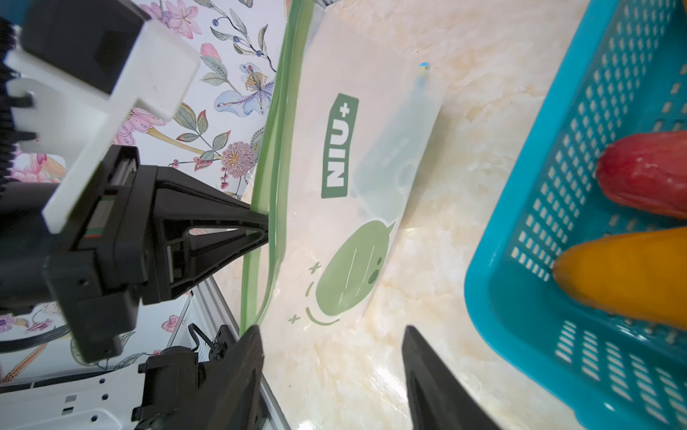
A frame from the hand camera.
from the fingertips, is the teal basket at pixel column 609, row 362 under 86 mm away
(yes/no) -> No.
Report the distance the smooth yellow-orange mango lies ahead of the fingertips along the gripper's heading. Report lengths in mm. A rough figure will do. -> 51 mm.
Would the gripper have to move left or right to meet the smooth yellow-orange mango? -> Right.
